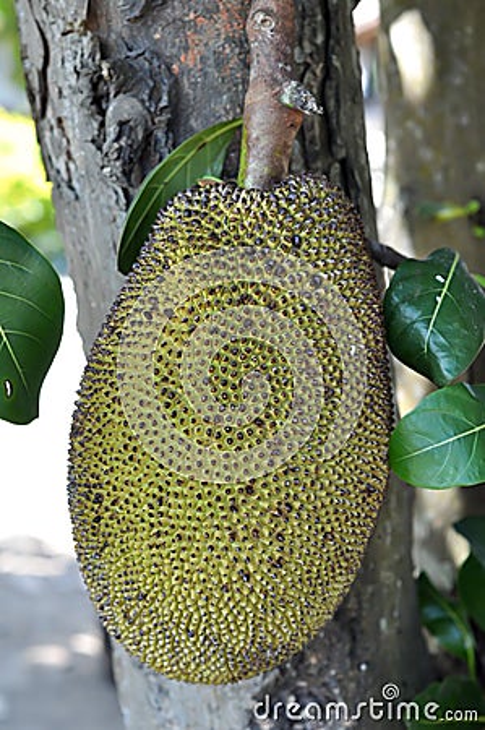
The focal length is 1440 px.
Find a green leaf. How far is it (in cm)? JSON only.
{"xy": [172, 184], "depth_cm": 110.5}
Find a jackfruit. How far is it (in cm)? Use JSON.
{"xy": [234, 429], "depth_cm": 98.4}
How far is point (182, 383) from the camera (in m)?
0.988
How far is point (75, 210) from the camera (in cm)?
119.8
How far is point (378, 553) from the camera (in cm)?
123.0
